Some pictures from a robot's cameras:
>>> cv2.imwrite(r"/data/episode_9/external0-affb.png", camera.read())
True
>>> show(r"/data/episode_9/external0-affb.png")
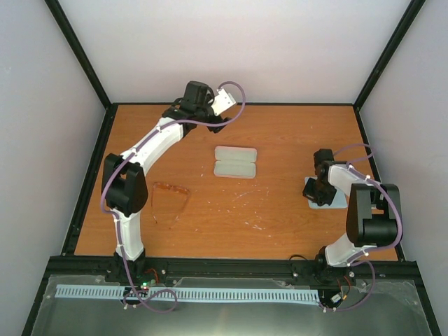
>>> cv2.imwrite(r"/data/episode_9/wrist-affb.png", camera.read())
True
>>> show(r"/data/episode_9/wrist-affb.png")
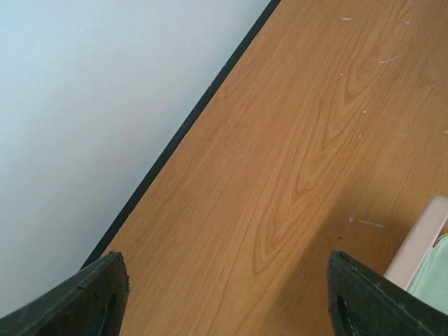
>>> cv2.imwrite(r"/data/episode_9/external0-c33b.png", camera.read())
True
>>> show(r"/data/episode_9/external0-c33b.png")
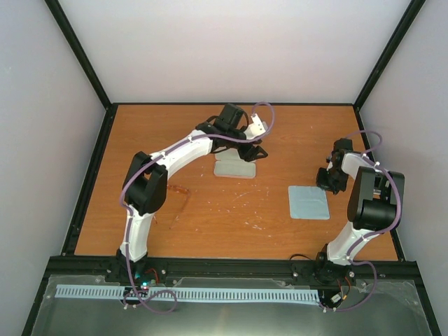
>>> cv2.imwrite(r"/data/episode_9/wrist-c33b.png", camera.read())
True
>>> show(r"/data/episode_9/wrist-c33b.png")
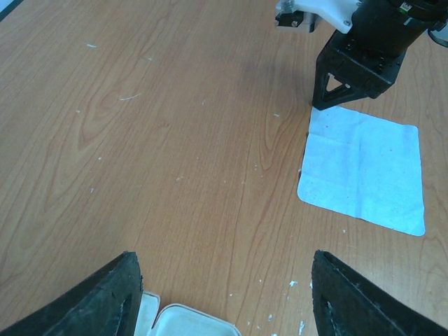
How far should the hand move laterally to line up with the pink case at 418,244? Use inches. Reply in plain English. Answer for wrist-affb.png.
The left/right displacement of the pink case at 418,244 relative to the tool tip is 5.4 inches to the right.
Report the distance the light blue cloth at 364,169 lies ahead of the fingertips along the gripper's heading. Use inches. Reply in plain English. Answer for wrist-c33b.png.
The remaining forward travel before the fingers are even with the light blue cloth at 364,169 is 8.1 inches.
